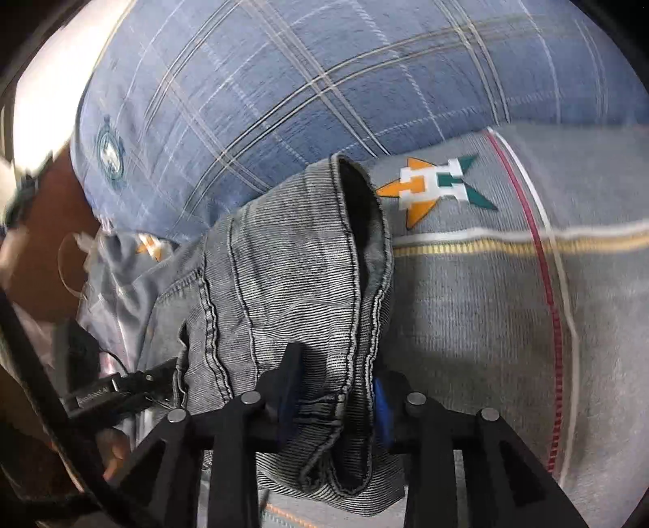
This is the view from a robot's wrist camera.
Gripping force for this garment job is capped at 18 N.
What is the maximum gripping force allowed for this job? 18 N
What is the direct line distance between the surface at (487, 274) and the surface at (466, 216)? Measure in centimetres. about 4.6cm
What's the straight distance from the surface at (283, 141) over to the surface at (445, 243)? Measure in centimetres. about 20.9cm
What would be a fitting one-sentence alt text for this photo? A black gripper holds a folded dark grey garment in front of blue and grey patterned fabric.
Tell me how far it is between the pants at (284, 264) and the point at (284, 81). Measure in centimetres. about 20.2cm
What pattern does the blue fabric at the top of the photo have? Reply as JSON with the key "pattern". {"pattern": "plaid"}
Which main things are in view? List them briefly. Black gripper, folded dark grey garment, blue fabric, grey fabric
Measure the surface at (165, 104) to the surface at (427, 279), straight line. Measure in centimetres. about 37.6cm
